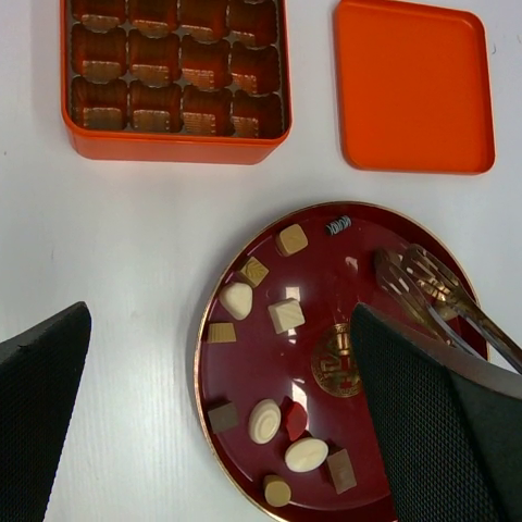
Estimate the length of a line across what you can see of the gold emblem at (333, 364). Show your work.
Real span: about 6.3 cm
Edge pixels: (326, 331), (340, 395)
Span in pixels = sqrt((340 - 326)^2 + (395 - 331)^2) = 66 px
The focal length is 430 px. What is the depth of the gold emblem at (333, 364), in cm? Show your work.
Distance = focal length * real span / span in pixels = 430 * 6.3 / 66 = 41.0 cm
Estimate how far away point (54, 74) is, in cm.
36.7
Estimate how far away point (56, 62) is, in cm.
36.8
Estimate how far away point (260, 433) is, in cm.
37.1
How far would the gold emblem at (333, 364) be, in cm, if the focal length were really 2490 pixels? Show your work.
Distance = focal length * real span / span in pixels = 2490 * 6.3 / 66 = 237.7 cm
